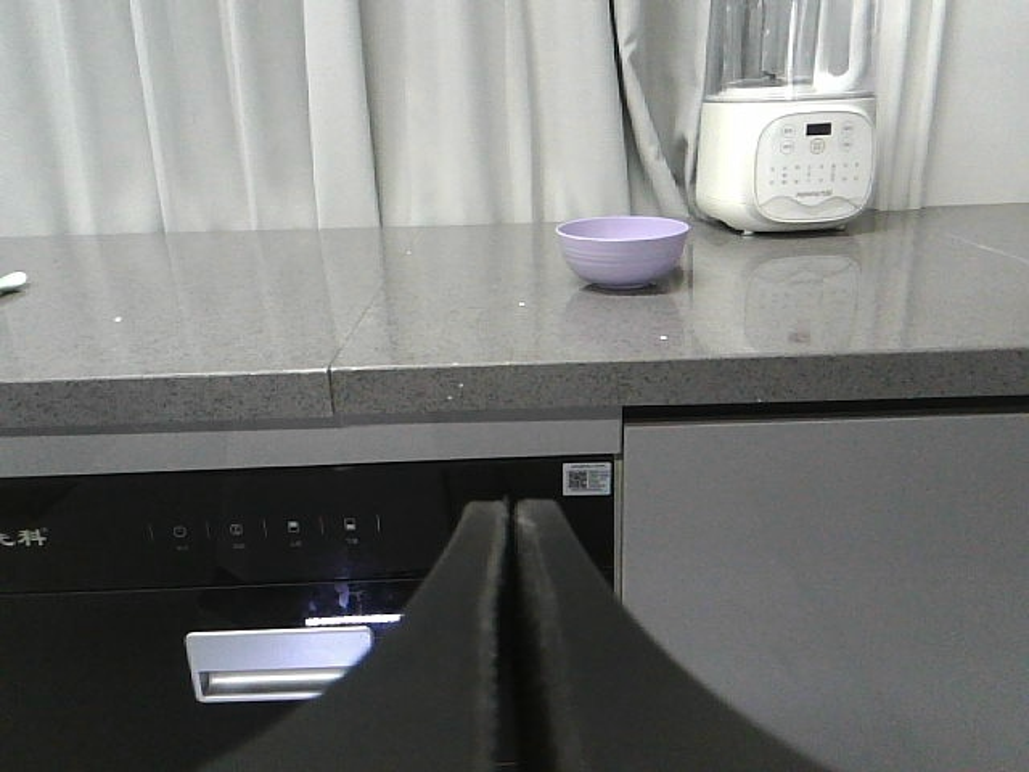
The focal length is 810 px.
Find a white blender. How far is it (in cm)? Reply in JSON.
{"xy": [788, 111], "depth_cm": 97.3}
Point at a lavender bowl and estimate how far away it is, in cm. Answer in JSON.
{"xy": [619, 253], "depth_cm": 76.5}
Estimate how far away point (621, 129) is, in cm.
118.5
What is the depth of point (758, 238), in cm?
104.2
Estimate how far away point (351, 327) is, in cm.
72.3
